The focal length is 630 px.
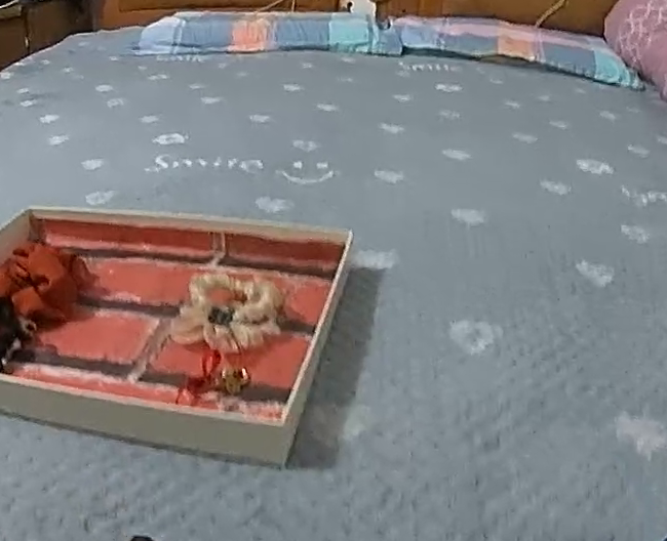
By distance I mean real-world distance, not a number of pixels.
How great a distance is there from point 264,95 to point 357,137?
28.4 cm

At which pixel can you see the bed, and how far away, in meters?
[510,259], 0.564 meters

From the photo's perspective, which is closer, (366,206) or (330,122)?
(366,206)

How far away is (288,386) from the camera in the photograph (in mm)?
405

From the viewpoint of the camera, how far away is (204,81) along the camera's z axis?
3.970ft

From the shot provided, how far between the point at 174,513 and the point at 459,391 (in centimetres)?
19.7

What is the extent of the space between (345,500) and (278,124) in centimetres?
71.3

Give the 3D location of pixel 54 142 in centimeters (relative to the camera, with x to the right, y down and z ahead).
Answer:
(-42.7, -20.4, 89.2)

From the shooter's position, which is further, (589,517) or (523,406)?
(523,406)

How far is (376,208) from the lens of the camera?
0.67m

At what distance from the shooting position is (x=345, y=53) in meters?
1.46

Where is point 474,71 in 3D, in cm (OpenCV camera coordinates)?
(30.7, -45.9, 136.4)

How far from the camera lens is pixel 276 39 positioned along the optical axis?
1.50m

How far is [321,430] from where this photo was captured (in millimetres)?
372

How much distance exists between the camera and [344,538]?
30.1cm

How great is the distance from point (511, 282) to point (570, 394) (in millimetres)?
152

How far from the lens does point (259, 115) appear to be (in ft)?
3.21

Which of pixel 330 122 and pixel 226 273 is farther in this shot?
pixel 330 122
